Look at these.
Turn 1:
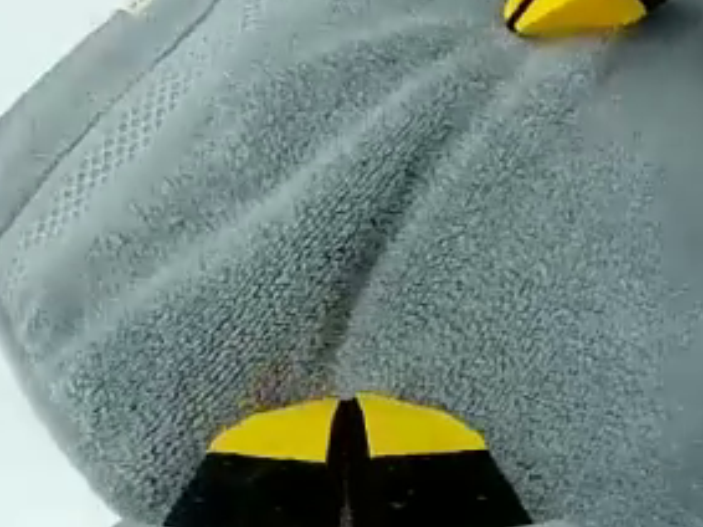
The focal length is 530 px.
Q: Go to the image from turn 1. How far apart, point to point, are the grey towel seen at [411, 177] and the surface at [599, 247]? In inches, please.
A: 2.4
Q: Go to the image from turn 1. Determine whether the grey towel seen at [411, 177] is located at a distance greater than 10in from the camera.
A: nope
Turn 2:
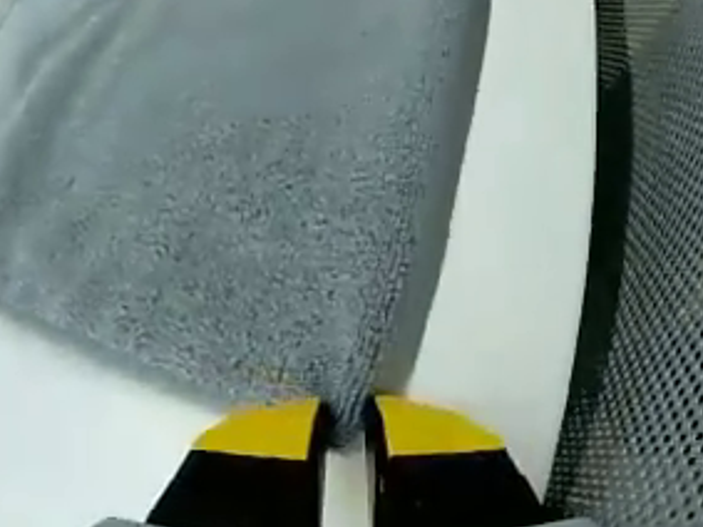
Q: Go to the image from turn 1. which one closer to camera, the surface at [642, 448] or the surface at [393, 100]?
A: surface at [642, 448]
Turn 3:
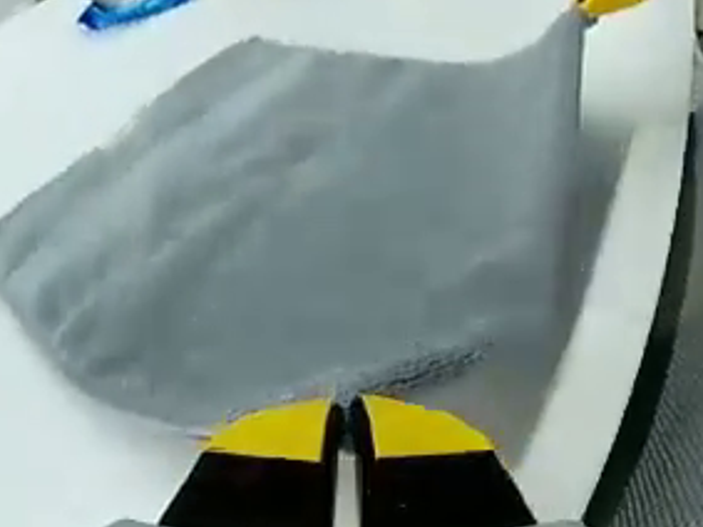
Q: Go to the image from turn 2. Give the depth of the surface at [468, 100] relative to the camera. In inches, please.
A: 6.5
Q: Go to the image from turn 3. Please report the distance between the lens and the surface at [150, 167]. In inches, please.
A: 14.4
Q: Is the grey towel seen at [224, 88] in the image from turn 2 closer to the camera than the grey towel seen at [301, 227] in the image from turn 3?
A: yep
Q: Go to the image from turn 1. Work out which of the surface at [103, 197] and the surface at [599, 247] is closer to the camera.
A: surface at [599, 247]
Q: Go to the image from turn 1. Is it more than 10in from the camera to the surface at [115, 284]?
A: nope
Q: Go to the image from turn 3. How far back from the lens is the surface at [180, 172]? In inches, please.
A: 14.0
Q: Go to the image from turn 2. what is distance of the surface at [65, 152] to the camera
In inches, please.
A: 7.8
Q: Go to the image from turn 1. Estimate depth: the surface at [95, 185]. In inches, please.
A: 6.9
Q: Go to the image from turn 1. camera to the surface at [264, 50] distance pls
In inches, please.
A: 7.7
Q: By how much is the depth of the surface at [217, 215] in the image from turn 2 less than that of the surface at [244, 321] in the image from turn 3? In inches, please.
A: 3.6
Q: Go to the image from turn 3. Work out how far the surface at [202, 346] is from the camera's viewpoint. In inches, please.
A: 9.8
